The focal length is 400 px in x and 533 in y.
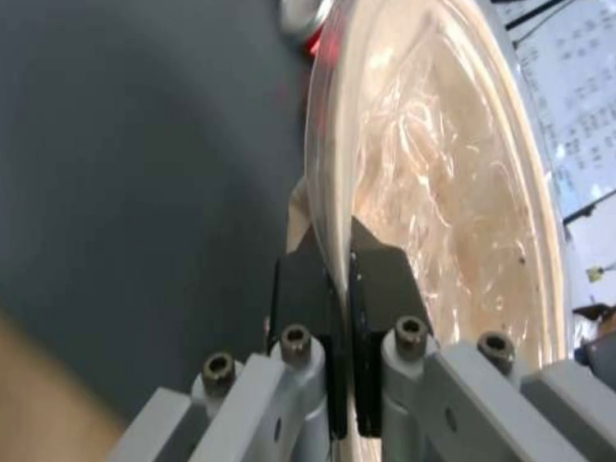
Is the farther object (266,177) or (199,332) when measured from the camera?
(266,177)

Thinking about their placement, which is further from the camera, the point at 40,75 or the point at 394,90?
the point at 394,90

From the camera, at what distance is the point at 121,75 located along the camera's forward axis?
182mm

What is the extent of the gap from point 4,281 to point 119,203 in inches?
1.89

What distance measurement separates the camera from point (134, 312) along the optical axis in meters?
0.150

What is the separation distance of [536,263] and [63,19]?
23.9cm

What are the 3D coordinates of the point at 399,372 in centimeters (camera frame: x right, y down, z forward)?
(2.2, 2.5, 9.5)

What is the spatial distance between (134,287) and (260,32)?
0.719 feet

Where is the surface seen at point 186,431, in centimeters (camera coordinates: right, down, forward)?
(-2.5, 3.1, 8.2)

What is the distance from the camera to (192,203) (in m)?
0.193

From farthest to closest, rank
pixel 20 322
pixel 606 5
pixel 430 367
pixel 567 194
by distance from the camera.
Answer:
pixel 567 194 > pixel 606 5 > pixel 20 322 > pixel 430 367

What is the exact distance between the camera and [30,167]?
134 millimetres

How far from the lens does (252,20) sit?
315 mm

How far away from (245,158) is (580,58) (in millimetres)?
2786

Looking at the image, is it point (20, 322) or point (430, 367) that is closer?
point (430, 367)

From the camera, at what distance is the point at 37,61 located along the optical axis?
148 mm

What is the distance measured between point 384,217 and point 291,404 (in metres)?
0.115

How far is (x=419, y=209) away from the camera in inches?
8.03

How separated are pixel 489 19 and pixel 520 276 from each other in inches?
3.92

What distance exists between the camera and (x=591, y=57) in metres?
2.350

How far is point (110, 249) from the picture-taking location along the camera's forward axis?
15.0 cm

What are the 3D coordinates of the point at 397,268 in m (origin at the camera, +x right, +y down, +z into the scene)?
(0.027, 0.008, 0.120)

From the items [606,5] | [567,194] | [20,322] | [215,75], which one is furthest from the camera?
[567,194]
